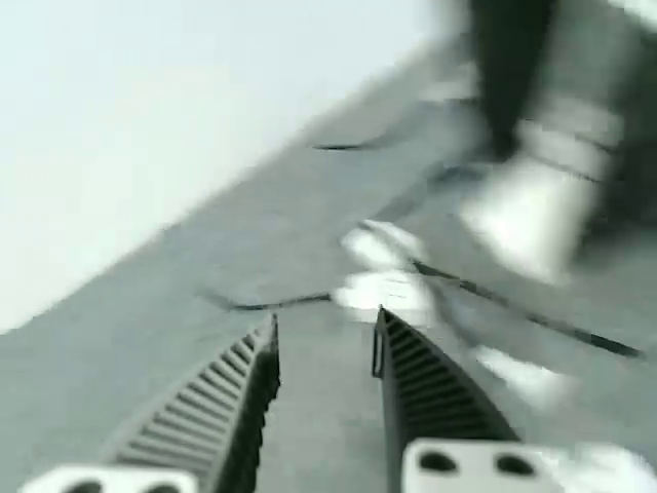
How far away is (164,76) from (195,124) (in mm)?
51

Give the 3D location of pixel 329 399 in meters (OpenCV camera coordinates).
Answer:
(0.002, 0.087, 0.267)

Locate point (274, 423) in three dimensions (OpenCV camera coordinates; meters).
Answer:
(-0.030, 0.101, 0.267)

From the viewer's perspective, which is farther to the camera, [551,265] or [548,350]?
[551,265]

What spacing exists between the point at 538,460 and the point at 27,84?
0.434 meters

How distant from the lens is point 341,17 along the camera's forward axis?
1.673 ft

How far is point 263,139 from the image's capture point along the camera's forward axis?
0.505 metres

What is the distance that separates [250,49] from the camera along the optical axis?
46.4 centimetres

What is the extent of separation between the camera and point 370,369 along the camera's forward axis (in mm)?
272

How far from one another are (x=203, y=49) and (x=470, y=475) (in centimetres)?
45.0

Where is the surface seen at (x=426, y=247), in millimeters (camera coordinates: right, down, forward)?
(72, 0, 331)

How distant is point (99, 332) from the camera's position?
38.6 cm

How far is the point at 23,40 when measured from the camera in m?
0.357

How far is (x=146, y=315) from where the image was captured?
381 mm

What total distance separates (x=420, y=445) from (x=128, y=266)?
16.68 inches

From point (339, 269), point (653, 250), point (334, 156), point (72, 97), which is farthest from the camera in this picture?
point (334, 156)

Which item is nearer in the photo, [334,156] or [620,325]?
[620,325]

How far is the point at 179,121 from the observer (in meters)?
0.448

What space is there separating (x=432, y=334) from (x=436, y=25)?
46.7cm

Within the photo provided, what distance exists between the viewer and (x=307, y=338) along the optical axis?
30.5cm

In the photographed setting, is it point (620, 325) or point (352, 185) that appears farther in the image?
point (352, 185)

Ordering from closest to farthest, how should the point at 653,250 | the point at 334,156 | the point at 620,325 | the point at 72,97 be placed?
the point at 620,325 < the point at 653,250 < the point at 72,97 < the point at 334,156

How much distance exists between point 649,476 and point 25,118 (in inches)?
18.28
